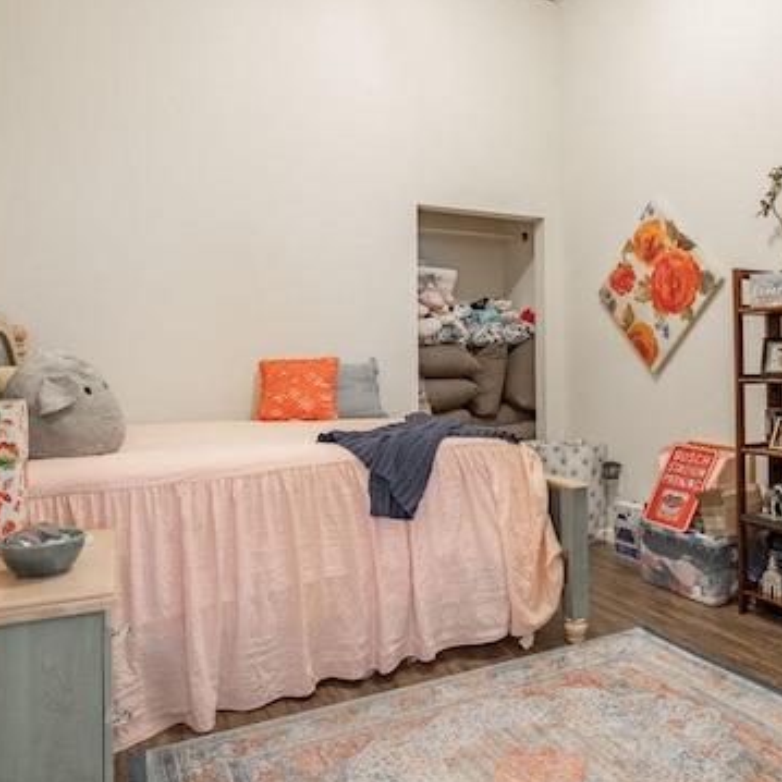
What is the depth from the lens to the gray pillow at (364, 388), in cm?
384.2
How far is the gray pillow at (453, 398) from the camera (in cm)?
446.5
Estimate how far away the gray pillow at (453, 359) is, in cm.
441.0
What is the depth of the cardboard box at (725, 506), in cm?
324.6
